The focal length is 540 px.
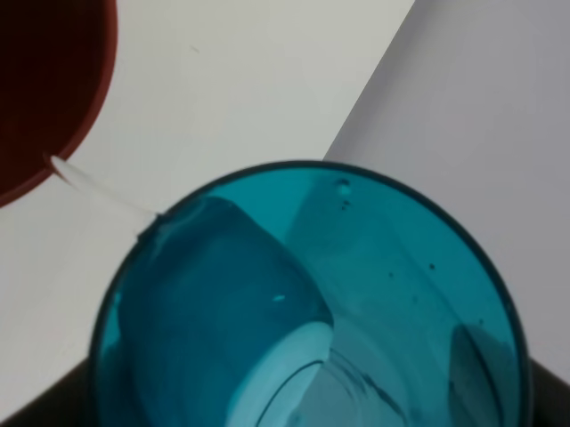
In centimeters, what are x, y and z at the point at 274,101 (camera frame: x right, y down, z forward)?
(-0.8, -7.0, 33.9)

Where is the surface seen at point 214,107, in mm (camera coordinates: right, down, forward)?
(-40, -60, 302)

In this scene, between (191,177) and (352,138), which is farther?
(352,138)

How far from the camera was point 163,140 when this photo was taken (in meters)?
0.287

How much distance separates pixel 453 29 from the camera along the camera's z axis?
0.462 meters

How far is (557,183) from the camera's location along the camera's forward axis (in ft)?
1.393

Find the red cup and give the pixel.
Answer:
(44,80)

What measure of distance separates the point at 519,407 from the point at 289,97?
0.285 meters

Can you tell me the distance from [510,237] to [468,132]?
3.56 inches

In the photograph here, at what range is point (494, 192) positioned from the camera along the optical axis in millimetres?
429

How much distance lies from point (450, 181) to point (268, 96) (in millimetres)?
181

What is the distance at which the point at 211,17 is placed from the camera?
0.280m

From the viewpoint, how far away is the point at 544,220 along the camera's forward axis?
420 millimetres

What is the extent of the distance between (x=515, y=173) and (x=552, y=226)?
0.049 m

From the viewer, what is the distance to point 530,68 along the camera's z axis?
0.447 m

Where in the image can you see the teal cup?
[312,303]

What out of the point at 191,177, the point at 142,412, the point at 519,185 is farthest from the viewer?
the point at 519,185

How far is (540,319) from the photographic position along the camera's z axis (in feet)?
1.332

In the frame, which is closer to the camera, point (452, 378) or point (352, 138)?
point (452, 378)
